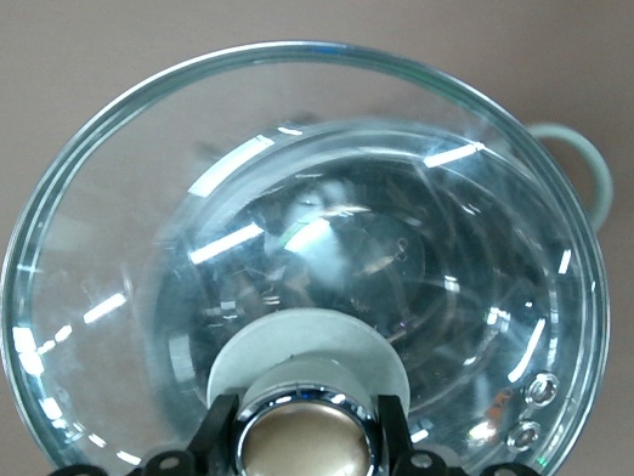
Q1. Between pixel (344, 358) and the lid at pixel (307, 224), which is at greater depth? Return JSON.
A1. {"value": "lid at pixel (307, 224)"}

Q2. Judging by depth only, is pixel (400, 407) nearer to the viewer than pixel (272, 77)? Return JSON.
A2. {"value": true}

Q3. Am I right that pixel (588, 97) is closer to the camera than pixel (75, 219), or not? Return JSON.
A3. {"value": false}

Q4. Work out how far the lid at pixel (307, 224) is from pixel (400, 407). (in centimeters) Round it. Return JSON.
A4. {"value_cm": 8}

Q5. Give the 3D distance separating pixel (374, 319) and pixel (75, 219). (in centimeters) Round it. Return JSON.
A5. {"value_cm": 13}

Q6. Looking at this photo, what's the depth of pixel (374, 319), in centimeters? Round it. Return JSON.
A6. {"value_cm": 20}

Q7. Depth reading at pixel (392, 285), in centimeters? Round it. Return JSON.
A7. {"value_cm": 19}

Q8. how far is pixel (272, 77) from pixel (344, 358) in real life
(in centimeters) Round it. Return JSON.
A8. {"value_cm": 13}

